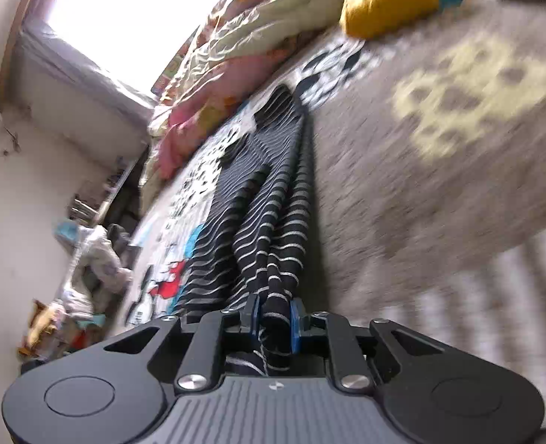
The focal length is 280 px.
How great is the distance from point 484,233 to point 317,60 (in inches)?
19.40

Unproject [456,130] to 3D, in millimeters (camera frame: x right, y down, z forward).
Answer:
(130, -67, 158)

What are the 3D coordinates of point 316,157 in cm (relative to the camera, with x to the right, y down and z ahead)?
(4.6, -6.9, 28.6)

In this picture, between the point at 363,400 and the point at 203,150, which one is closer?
the point at 363,400

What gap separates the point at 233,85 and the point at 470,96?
0.713 m

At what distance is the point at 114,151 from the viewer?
206.7 cm

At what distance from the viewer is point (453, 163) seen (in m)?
0.150

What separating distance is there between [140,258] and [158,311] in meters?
0.391

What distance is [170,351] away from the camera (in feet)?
0.233

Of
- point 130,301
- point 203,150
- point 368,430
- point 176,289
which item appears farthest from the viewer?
point 203,150

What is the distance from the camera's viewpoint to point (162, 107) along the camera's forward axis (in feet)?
4.091

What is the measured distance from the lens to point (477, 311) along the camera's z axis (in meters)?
0.100

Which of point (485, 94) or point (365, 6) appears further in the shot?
point (365, 6)

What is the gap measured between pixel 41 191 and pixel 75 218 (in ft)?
1.640

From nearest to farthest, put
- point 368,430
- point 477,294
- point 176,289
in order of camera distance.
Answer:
point 368,430, point 477,294, point 176,289

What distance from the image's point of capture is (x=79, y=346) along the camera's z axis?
0.587 meters

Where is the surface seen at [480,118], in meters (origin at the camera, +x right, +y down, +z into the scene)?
(0.145, -0.075, 0.145)

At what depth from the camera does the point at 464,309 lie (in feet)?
0.349

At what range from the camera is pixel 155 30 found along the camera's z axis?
4.631 feet

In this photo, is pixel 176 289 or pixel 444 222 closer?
pixel 444 222

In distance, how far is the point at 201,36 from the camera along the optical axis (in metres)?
0.958

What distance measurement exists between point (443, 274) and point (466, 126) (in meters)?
0.110

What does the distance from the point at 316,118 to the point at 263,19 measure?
50.9 cm
